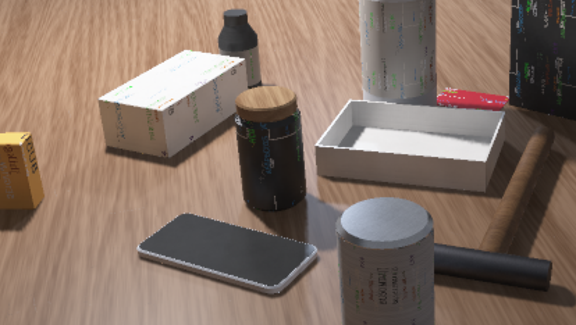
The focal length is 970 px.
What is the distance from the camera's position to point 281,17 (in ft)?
5.020

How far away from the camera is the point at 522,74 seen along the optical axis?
1.136 meters

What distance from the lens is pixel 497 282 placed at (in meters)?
0.825

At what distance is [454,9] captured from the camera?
1511 mm

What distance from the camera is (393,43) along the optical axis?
1079 millimetres

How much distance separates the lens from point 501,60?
1301 mm

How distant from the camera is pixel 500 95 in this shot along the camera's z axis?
1.196 metres
